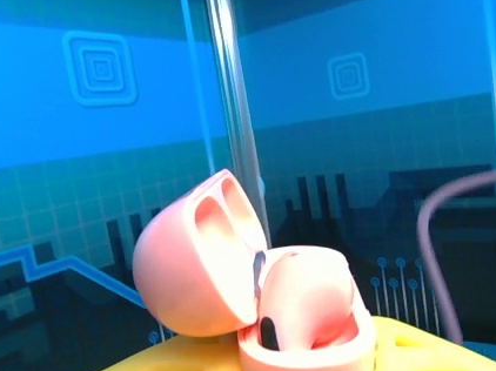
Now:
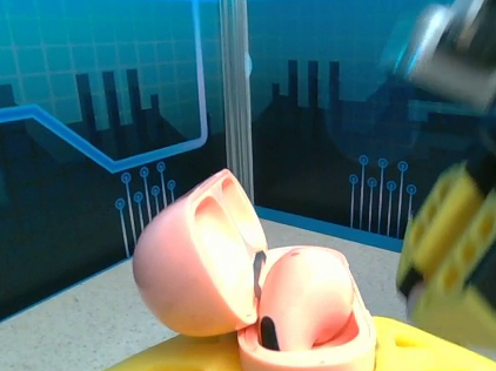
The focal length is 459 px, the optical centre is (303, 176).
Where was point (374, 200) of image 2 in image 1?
[398, 299]
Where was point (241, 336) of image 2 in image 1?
moved
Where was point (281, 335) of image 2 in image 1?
moved
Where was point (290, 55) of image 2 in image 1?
[299, 173]
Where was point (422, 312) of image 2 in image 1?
out of view
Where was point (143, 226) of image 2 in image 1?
hidden
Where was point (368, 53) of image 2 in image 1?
[369, 162]
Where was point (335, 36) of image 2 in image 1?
[337, 151]
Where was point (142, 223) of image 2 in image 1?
hidden
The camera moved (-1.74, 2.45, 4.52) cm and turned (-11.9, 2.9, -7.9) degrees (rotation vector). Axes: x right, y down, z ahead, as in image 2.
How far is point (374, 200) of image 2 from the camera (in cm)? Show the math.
In image 1: (398, 299)
Lens distortion: small
Corrected for the turn = (398, 299) rotated by (11.9, -2.9, 7.9) degrees = (361, 210)
Disparity in x = 361 - 374 = -13 px
Pixels from centre = 361 - 303 = 58 px
Depth = (focal length × move right - pixels from centre × move ahead) / disparity = (459 × (-1.74) - 58 × 4.52) / (-13) = (-798.66 - 262.16) / (-13) = -1060.82 / (-13) = 81.6 cm
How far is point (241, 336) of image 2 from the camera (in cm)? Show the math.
In image 1: it moved, so can't triangulate
Depth ≈ 7.1 cm
